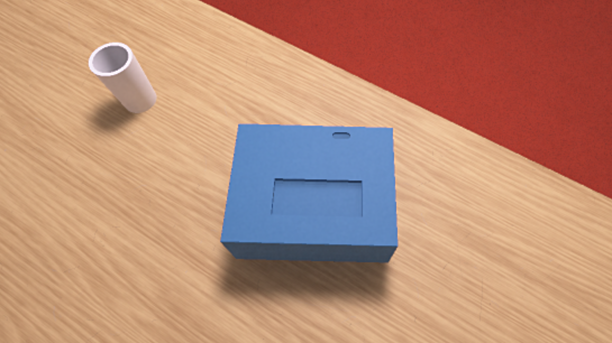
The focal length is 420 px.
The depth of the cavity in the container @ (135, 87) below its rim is 80 mm.
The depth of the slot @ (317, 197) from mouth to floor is 6 mm.
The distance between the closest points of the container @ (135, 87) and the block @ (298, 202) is 145 mm.
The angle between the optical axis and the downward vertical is 24°.
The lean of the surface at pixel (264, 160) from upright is 90°.
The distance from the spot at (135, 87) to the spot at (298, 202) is 249 mm.
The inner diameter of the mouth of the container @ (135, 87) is 39 mm.
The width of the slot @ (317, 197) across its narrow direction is 37 mm.
